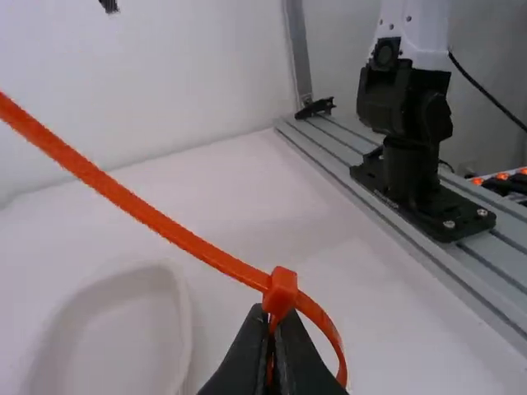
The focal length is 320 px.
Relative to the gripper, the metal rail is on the right.
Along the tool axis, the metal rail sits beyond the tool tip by 18.3cm.
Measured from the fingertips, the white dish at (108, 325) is 32.6cm away.
